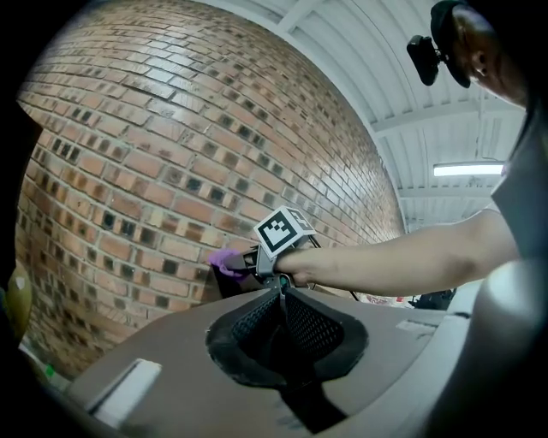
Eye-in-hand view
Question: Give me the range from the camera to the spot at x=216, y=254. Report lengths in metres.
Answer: 0.302 m

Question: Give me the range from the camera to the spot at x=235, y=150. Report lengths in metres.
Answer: 0.384 m

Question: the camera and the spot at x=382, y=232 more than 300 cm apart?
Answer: no

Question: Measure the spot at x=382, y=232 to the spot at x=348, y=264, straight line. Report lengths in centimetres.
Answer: 154.5 cm

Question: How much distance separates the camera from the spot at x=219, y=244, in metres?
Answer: 0.374 m

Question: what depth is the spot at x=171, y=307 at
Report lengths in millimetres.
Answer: 288 mm

